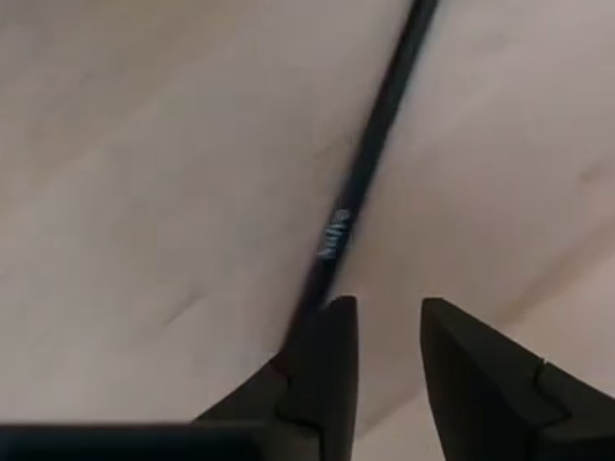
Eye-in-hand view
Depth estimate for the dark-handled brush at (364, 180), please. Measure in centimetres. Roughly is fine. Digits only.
12
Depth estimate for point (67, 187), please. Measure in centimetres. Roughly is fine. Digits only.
12
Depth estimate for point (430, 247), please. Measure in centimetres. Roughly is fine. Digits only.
12
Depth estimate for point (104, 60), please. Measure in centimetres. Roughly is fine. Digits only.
12
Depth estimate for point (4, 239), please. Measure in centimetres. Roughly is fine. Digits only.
12
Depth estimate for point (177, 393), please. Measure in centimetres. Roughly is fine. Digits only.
13
